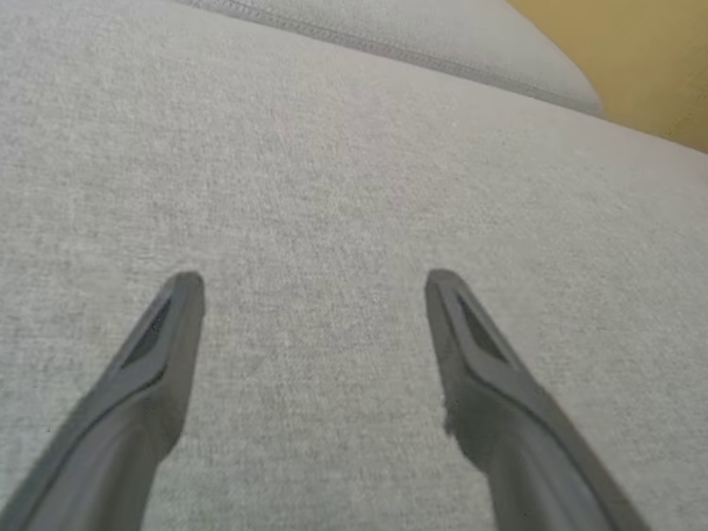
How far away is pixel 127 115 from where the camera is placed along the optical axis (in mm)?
189

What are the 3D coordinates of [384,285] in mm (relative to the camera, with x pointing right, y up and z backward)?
(9, -6, -177)

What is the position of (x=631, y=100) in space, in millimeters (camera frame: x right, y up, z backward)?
(355, 212, -742)

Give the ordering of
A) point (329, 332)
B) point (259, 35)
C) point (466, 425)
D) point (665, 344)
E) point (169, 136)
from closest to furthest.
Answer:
point (466, 425)
point (329, 332)
point (169, 136)
point (665, 344)
point (259, 35)

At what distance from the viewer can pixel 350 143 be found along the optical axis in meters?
0.234

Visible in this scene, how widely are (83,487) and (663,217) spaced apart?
31.9 cm

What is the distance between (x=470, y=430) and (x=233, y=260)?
93 millimetres

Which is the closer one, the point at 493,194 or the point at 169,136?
the point at 169,136

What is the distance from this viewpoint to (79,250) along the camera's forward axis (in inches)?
5.51

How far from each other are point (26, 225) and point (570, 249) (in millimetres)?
200

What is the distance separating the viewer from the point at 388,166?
0.231 metres

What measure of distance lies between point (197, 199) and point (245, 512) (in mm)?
94

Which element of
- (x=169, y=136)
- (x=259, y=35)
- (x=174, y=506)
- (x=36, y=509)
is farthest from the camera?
(x=259, y=35)

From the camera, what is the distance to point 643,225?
11.47 inches

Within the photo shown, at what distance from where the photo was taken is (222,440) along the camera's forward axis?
0.121 meters

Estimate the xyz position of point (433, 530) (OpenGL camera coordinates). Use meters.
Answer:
(0.017, -0.059, -0.128)

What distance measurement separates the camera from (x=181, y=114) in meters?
0.203

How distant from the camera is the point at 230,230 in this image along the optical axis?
6.56 inches

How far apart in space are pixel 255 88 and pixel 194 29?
0.217 ft

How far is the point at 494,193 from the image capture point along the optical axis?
250mm

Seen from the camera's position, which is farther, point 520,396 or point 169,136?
point 169,136

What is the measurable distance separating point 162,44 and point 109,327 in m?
0.165

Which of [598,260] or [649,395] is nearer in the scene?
[649,395]
